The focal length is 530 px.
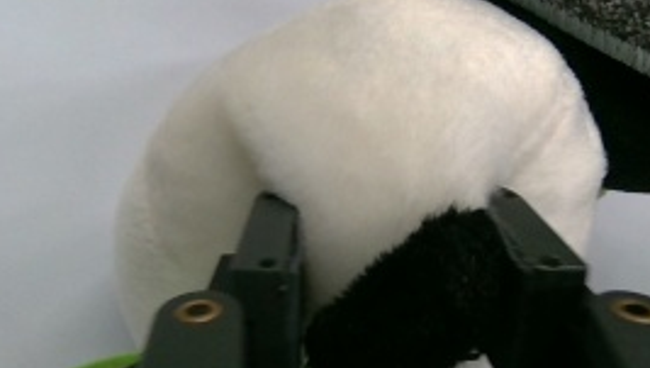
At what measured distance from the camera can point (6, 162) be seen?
7.11 inches

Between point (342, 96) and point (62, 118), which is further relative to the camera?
point (62, 118)

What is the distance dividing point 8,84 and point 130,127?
44mm

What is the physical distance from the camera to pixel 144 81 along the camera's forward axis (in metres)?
0.23

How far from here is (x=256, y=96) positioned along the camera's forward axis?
0.305 feet

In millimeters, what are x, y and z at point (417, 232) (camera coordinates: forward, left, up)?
(86, -15, -8)

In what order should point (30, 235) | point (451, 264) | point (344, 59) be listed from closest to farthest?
point (451, 264), point (344, 59), point (30, 235)

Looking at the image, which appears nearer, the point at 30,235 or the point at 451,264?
the point at 451,264

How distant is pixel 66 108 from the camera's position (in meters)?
0.20

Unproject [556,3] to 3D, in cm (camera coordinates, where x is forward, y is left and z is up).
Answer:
(12.3, -5.4, 4.2)

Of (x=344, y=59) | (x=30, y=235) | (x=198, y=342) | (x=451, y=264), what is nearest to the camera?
(x=198, y=342)

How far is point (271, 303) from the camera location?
7.3 cm

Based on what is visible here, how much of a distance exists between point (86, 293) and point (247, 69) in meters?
0.11

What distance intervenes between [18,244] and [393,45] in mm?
135

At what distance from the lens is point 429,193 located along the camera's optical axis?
8.6 centimetres

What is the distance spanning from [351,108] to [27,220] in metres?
0.13

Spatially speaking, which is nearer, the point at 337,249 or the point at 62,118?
the point at 337,249

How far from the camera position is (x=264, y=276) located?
0.07 meters

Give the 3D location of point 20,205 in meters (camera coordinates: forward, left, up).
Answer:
(0.175, 0.100, -0.007)

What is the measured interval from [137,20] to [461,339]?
21.7 centimetres

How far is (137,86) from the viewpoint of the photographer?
0.23 m

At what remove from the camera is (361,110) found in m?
0.10

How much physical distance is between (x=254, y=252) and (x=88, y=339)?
0.372 ft
